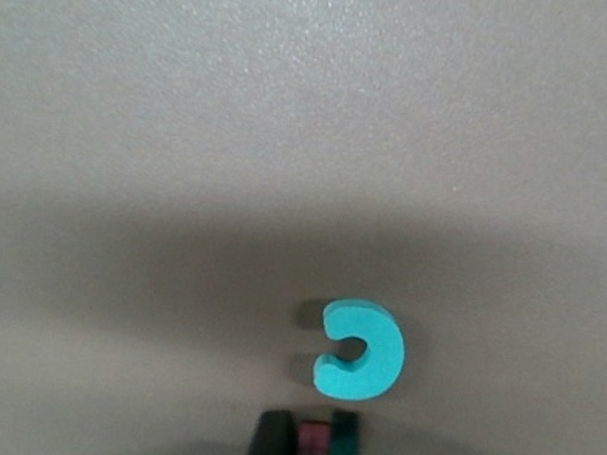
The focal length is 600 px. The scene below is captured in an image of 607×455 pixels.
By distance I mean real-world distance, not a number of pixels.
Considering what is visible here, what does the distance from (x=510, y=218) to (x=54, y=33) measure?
0.384 ft

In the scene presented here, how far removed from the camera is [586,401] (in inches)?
6.22

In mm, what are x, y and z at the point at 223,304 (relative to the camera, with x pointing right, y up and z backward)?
(-19, -19, -151)

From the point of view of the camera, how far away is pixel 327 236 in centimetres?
14.9

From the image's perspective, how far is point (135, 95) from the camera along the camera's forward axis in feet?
0.466

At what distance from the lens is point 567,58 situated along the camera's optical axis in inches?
5.64

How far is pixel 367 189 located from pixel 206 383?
63 mm

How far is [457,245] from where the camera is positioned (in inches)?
5.91

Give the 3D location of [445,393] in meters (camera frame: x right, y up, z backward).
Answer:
(0.037, -0.044, -0.156)

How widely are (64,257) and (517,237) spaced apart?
4.41 inches

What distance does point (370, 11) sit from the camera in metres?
0.140

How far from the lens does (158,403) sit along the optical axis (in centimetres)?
15.4

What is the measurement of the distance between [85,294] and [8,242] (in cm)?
2.2

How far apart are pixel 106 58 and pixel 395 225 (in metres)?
0.079

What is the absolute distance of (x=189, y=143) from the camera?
144 mm

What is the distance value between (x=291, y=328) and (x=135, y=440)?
0.161 ft

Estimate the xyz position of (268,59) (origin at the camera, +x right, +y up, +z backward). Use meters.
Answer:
(-0.008, 0.040, -0.142)

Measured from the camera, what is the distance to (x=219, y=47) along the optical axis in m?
0.141
